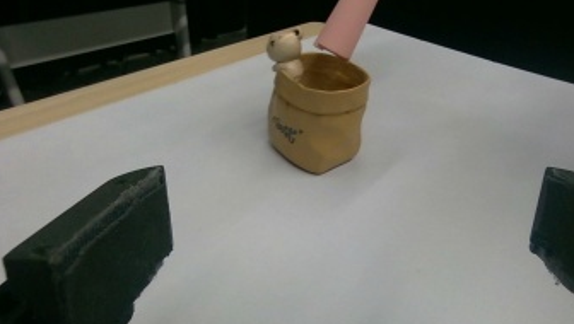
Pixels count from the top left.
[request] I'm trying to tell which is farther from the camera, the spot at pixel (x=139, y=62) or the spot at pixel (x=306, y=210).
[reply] It would be the spot at pixel (x=139, y=62).
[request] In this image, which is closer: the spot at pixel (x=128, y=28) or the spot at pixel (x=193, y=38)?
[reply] I'd say the spot at pixel (x=128, y=28).
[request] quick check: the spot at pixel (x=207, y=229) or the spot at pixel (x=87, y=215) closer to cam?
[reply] The spot at pixel (x=87, y=215) is closer.
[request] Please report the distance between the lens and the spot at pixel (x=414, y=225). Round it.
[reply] About 11 inches.
